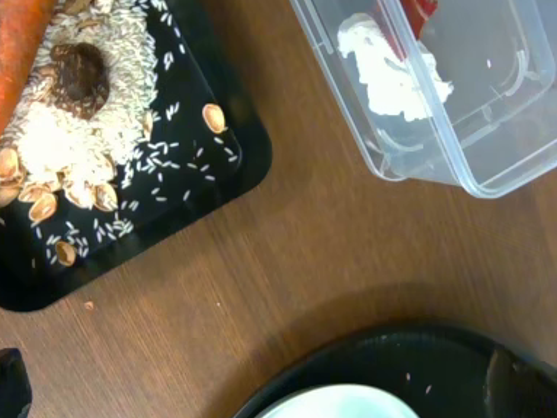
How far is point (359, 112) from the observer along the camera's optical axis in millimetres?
351

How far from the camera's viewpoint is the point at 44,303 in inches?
10.87

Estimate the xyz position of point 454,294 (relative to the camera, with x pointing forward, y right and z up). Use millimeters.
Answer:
(399, 146, -72)

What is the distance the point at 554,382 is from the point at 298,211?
0.901ft

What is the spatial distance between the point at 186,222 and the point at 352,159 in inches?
5.28

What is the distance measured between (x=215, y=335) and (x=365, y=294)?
0.395 feet

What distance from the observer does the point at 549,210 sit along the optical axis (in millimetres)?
423

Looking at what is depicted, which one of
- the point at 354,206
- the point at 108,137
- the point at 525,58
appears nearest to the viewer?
the point at 108,137

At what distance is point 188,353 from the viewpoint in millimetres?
332

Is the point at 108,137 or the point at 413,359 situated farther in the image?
the point at 413,359

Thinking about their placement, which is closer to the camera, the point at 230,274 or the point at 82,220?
the point at 82,220

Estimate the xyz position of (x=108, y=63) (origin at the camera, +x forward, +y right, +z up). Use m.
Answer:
(0.287, -0.106, 0.090)

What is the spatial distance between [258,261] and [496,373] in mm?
255

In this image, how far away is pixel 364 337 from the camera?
1.201 feet

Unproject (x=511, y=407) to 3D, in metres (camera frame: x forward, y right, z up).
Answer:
(0.088, 0.043, -0.037)

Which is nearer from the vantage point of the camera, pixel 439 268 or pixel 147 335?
pixel 147 335

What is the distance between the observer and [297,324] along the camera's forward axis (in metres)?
0.356

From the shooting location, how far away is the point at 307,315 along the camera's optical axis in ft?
1.175

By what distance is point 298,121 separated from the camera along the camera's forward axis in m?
0.343

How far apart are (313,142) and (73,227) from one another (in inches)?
6.91

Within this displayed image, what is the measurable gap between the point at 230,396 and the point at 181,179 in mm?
162

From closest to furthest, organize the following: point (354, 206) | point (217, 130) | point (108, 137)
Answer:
1. point (108, 137)
2. point (217, 130)
3. point (354, 206)

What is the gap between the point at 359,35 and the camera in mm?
318
